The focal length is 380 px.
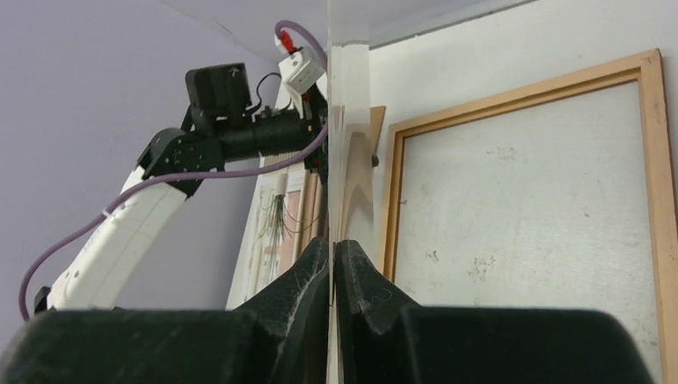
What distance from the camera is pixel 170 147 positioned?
17.13 inches

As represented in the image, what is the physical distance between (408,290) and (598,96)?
0.327 meters

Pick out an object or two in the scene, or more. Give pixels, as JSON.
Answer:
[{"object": "clear pane", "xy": [351, 93]}]

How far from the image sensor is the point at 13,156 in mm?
637

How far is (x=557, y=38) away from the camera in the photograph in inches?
17.89

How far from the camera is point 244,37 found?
859mm

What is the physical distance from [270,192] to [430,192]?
42.0cm

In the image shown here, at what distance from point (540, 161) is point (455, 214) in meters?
0.122

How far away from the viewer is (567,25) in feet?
1.473

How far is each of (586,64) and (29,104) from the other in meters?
0.847

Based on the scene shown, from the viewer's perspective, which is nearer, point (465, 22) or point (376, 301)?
point (376, 301)

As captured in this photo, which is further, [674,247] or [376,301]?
[674,247]

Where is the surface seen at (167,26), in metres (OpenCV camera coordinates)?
(-0.359, -0.347, 0.788)

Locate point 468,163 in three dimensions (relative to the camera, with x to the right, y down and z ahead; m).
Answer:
(0.173, -0.038, 0.502)

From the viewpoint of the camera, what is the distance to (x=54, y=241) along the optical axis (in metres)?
0.679

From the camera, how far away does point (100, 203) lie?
0.725m

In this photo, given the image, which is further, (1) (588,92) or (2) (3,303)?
(2) (3,303)

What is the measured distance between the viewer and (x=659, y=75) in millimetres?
361
